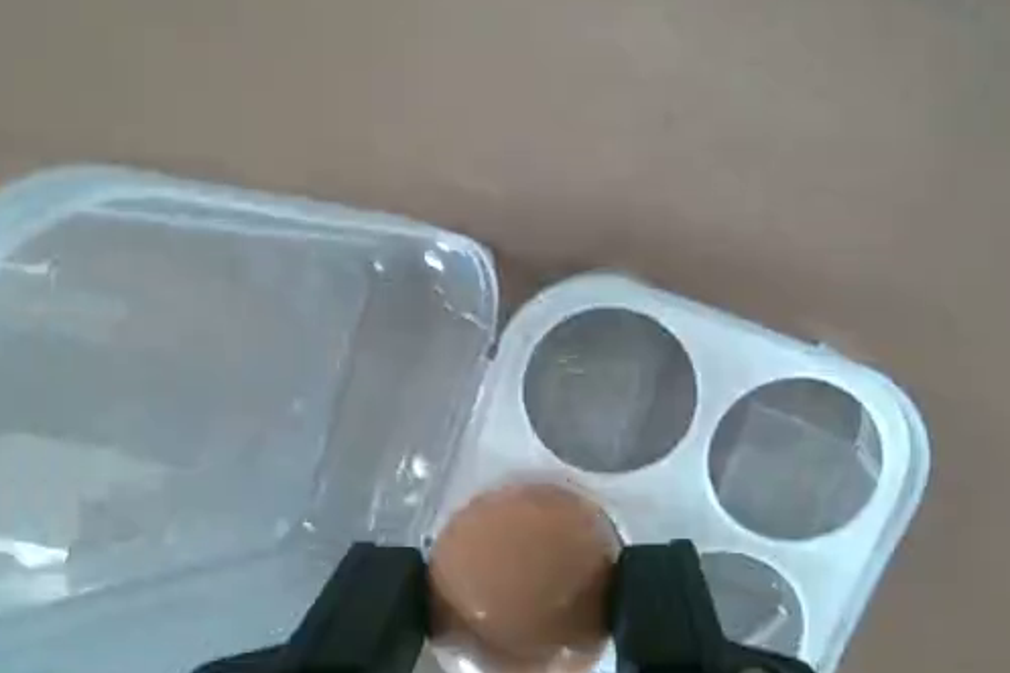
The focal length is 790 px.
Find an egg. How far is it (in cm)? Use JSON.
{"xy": [519, 564], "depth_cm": 12.8}
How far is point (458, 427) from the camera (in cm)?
18.8
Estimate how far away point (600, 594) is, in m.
0.13
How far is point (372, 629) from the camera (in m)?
0.11
